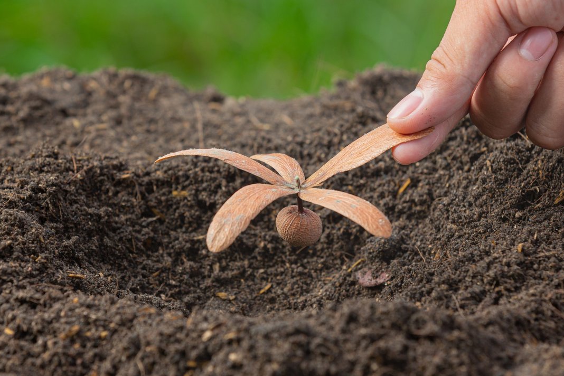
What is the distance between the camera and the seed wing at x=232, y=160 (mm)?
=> Approximately 389 millimeters.
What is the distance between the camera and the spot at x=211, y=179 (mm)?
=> Approximately 465 millimeters.
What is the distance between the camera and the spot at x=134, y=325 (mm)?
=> Approximately 364 millimeters.
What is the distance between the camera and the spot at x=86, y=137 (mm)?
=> Approximately 515 millimeters.
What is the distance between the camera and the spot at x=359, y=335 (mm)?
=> Approximately 339 millimeters.
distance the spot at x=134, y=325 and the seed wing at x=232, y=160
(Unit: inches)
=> It's about 2.8 inches.
